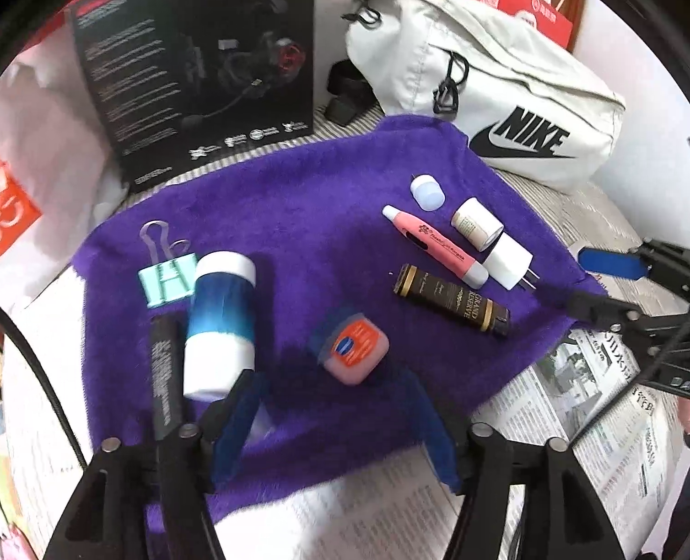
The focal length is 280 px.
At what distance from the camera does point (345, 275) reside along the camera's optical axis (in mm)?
179

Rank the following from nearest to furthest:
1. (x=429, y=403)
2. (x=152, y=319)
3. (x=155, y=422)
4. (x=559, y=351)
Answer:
(x=429, y=403)
(x=155, y=422)
(x=152, y=319)
(x=559, y=351)

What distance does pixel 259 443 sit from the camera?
12.1cm

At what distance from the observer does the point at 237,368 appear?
11.3 centimetres

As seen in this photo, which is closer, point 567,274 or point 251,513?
point 251,513

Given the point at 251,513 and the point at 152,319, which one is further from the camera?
the point at 152,319

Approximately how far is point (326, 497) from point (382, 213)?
0.193 m

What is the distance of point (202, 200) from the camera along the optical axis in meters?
0.186

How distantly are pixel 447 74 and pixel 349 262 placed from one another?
19.7cm

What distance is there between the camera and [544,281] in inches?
7.22

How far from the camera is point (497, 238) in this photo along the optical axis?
0.629ft

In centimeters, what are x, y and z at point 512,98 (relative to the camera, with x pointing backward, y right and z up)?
(-19.7, 16.5, 18.3)

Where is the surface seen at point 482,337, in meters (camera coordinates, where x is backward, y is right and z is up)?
(-0.161, 0.088, -0.035)

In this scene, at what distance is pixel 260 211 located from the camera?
0.205 meters

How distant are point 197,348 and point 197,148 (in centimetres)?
21.6

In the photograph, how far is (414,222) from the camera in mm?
193

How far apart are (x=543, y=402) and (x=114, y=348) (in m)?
0.280

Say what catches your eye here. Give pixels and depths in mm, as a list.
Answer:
- small orange-lidded jar (355, 351): 133 mm
- purple towel (293, 214): 206 mm
- blue-and-white bottle (220, 323): 121 mm
